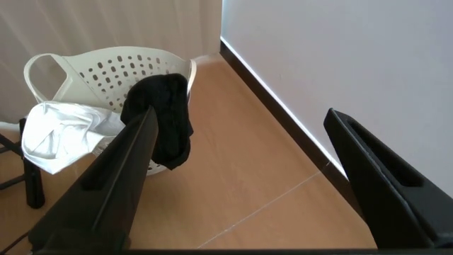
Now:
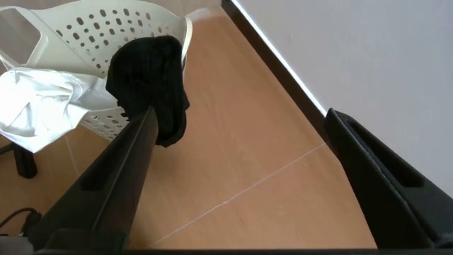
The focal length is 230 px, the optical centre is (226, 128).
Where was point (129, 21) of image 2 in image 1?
[141, 65]
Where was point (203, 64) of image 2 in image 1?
[204, 102]
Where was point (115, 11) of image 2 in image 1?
[129, 57]
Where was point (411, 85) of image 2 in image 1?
[385, 111]
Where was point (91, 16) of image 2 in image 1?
[110, 61]
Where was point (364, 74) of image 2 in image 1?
[346, 104]
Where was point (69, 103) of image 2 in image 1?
[88, 130]
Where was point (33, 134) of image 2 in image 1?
[54, 157]
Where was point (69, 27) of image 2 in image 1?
[90, 70]
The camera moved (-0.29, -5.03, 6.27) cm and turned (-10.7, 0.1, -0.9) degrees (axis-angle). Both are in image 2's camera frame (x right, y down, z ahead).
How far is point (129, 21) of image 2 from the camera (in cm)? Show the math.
Match in image 1: (141, 65)
Lens distortion: small
Corrected for the turn = (141, 65) rotated by (10.7, -0.1, 0.9) degrees = (136, 14)
Disparity in x = 136 - 129 = 7 px, too small to triangulate
Depth by eye ~ 72.2 cm
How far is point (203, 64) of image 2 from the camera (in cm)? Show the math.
Match in image 1: (204, 102)
Lens distortion: small
Corrected for the turn = (204, 102) rotated by (10.7, -0.1, 0.9) degrees = (203, 57)
Disparity in y = 57 - 64 = -7 px, too small to triangulate
Depth by eye ~ 98.3 cm
